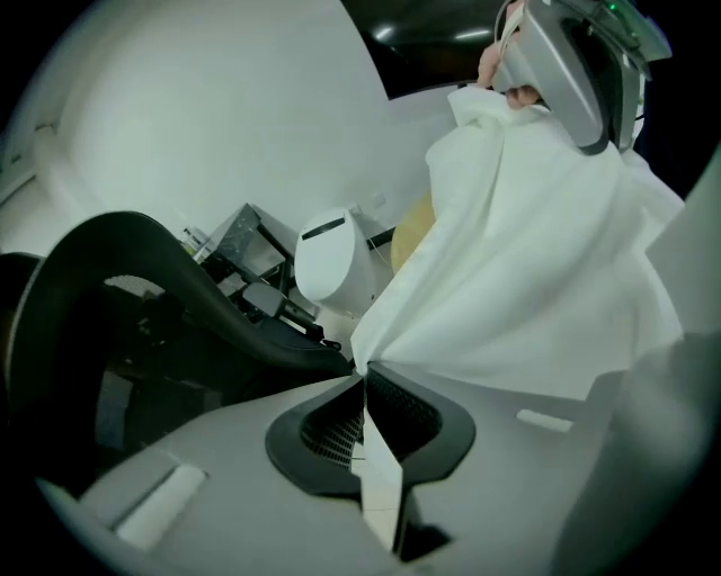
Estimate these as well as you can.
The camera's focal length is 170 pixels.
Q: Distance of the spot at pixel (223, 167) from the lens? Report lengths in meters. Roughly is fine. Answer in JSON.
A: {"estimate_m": 0.72}
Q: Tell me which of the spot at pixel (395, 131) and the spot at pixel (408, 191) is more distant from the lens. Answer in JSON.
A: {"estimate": "spot at pixel (408, 191)"}
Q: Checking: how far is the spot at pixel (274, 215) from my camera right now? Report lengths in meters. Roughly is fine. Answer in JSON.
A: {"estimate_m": 1.05}
